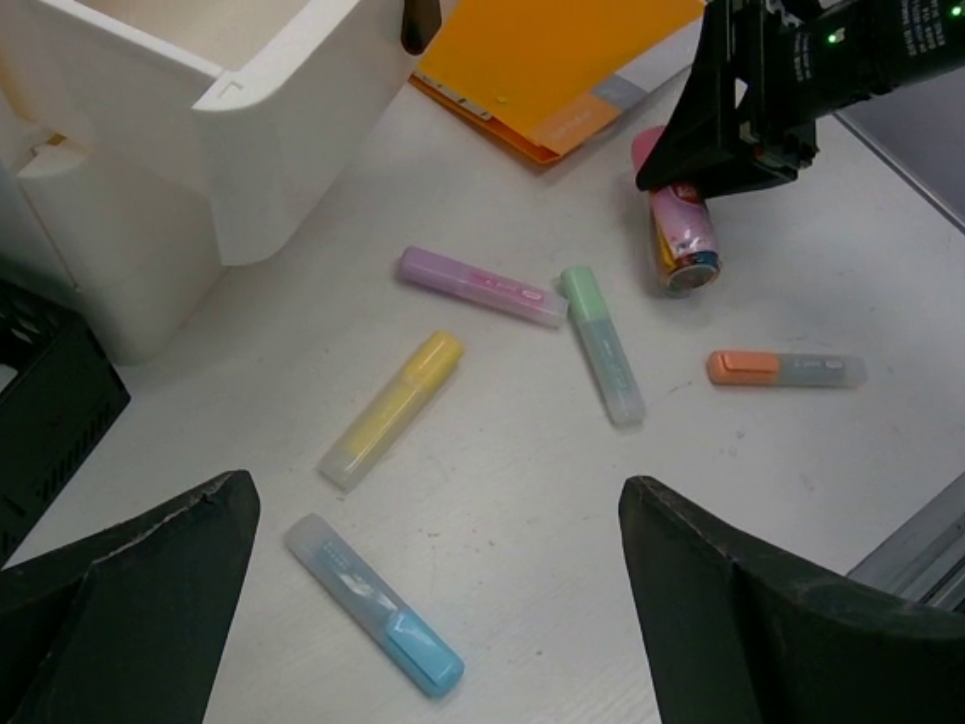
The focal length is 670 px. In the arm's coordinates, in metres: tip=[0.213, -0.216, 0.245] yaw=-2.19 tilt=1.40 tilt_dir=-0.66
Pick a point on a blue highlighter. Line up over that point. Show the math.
Blue highlighter: at (367, 599)
Where the gripper would land: (368, 659)
Error right in the picture ≈ -0.002 m
Error up in the picture ≈ 0.029 m
Picture right, in the arm's axes = (cos(yaw), sin(yaw)) = (cos(-2.19), sin(-2.19)) = (-0.580, -0.814)
Picture up, in the arm's axes = (-sin(yaw), cos(yaw)) = (0.814, -0.580)
Move = error right × picture right + error up × picture up = -0.002 × (-0.580, -0.814) + 0.029 × (0.814, -0.580) = (0.025, -0.015) m
Target = tip + move = (0.213, -0.216) + (0.025, -0.015) = (0.238, -0.231) m
Distance to move = √(0.025² + (-0.015)²) = 0.029 m
Lined up before the move (within 0.02 m)? 0.029 ≥ 0.02, so no
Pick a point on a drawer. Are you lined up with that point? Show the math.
Drawer: at (243, 101)
Where the gripper would land: (368, 659)
Error right in the picture ≈ -0.061 m
Error up in the picture ≈ 0.126 m
Picture right, in the arm's axes = (cos(yaw), sin(yaw)) = (cos(-2.19), sin(-2.19)) = (-0.580, -0.814)
Picture up, in the arm's axes = (-sin(yaw), cos(yaw)) = (0.814, -0.580)
Move = error right × picture right + error up × picture up = -0.061 × (-0.580, -0.814) + 0.126 × (0.814, -0.580) = (0.138, -0.023) m
Target = tip + move = (0.213, -0.216) + (0.138, -0.023) = (0.351, -0.239) m
Distance to move = √(0.138² + (-0.023)²) = 0.140 m
Lined up (within 0.02 m)? 0.140 ≥ 0.02, so no
